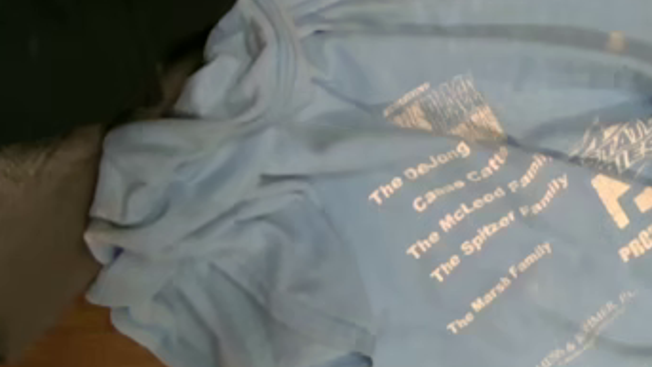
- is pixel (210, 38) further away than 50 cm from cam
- No
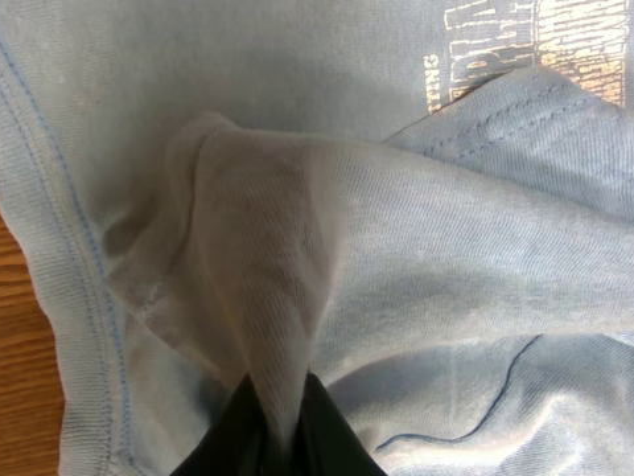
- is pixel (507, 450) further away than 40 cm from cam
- No
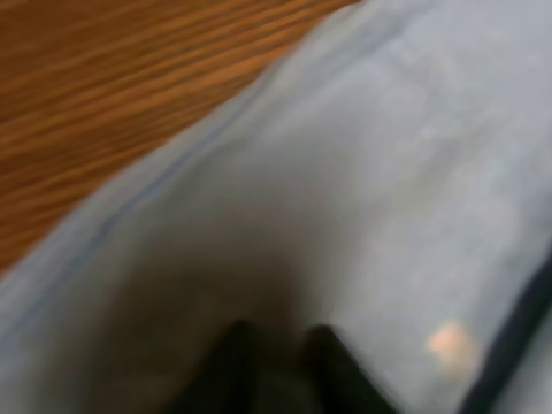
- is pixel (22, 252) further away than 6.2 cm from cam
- Yes
